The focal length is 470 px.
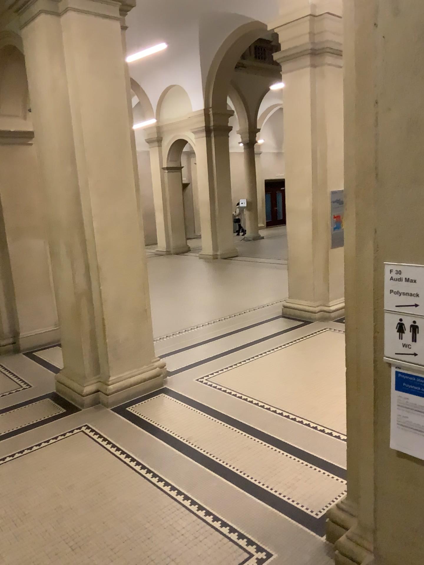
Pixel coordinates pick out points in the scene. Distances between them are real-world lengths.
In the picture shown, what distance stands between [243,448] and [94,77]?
3.85 metres

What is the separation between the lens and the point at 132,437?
13.9 ft

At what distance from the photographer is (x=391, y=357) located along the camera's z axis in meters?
2.11

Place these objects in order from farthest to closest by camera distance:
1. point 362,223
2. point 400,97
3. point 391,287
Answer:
point 362,223 > point 391,287 > point 400,97

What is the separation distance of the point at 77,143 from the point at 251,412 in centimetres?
315

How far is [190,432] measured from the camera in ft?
14.0

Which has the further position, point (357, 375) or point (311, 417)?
point (311, 417)

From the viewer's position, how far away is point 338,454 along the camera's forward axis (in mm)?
3768

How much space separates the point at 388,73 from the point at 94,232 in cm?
358

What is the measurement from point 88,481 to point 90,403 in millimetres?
1335

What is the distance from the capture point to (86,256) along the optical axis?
4863mm

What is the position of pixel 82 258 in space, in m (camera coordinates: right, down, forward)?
(-1.34, -0.19, 4.85)

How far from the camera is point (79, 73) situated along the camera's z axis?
4.60m

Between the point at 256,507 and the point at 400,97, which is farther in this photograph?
the point at 256,507

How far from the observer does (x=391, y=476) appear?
221 centimetres

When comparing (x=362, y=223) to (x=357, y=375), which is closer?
(x=362, y=223)

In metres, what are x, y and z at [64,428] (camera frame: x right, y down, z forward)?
(-1.40, 1.44, 4.45)

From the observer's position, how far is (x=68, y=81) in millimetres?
4531

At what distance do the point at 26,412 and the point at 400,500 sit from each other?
377 cm

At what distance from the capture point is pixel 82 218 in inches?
189

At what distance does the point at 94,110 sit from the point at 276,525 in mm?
4025

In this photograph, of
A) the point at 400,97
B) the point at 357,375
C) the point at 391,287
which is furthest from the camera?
the point at 357,375

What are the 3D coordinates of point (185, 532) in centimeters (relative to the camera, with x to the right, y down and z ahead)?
(-17, 166, 304)
